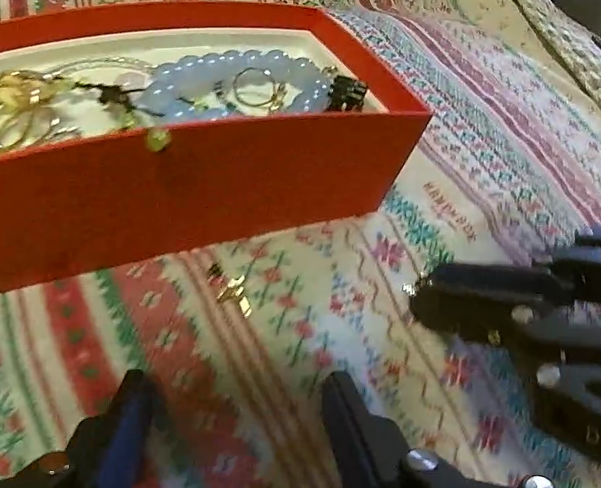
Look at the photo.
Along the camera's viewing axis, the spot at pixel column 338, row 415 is 3.8 in out.
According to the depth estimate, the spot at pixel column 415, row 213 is 7.7 in from the camera.
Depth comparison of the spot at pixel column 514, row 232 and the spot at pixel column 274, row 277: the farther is the spot at pixel column 514, row 232.
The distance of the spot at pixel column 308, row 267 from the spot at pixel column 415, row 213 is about 2.7 in.
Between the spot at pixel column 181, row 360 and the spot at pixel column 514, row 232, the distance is 7.0 in.
